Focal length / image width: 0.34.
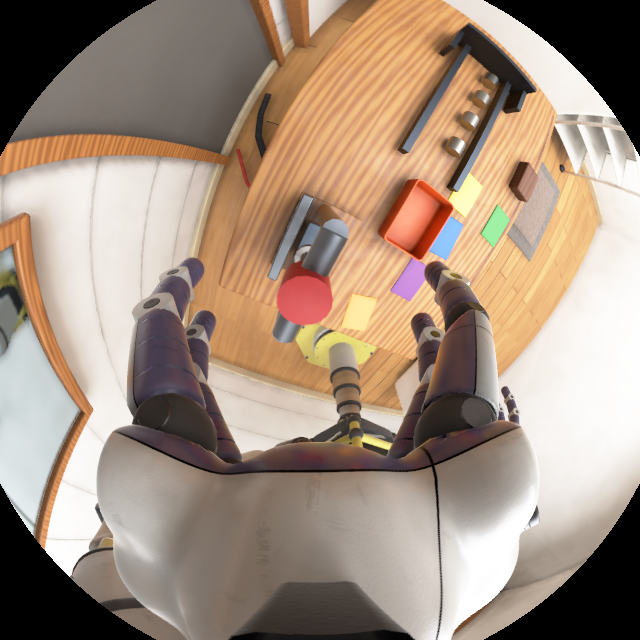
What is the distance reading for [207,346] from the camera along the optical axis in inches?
6.88

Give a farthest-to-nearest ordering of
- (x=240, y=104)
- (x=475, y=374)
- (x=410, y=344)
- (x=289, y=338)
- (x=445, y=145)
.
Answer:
1. (x=240, y=104)
2. (x=410, y=344)
3. (x=445, y=145)
4. (x=289, y=338)
5. (x=475, y=374)

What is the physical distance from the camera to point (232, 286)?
0.435m

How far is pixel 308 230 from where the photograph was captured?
1.104 ft

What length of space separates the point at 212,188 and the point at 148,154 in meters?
0.610

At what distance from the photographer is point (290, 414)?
1571 millimetres

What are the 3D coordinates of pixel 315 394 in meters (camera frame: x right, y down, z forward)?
(-0.039, 0.651, 1.818)

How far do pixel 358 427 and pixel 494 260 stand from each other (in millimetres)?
1469

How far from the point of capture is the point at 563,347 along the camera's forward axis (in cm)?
122.8

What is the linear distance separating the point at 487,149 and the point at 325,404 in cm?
192.9

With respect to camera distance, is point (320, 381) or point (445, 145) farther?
point (320, 381)

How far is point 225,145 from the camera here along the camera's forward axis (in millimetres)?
743

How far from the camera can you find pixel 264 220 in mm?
361

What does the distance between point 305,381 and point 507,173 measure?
71.55 inches

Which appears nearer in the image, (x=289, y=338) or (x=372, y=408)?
(x=289, y=338)

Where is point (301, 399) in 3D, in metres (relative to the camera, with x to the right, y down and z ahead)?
(-0.156, 0.670, 1.738)

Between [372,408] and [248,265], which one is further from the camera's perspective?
[372,408]

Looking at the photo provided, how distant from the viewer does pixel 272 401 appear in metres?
1.592

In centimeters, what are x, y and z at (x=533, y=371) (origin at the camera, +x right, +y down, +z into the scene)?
(239.7, 57.8, 153.4)

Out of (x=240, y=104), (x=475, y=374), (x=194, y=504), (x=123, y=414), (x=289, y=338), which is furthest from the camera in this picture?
(x=123, y=414)

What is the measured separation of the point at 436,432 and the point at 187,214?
1.163 metres

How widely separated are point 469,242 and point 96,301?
1.033 m

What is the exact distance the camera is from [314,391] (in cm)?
184.1
